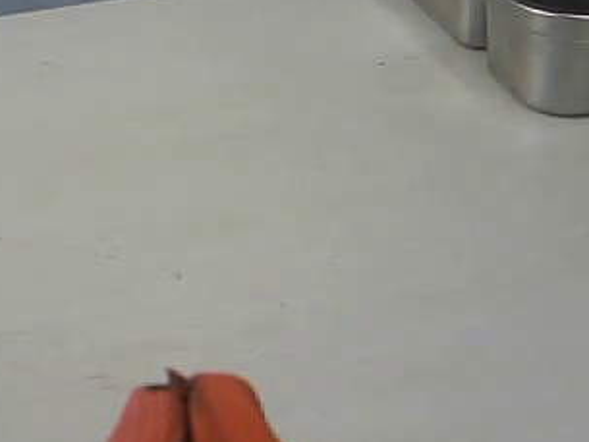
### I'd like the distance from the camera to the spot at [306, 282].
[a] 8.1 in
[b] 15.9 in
b

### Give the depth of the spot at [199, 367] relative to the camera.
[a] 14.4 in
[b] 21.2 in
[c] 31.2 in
a

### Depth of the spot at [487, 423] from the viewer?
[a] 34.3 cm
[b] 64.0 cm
a

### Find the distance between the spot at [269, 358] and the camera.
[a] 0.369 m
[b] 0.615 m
a

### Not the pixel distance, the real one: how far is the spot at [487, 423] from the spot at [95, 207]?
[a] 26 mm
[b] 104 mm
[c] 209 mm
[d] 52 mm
c

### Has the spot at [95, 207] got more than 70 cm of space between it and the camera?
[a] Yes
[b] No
b

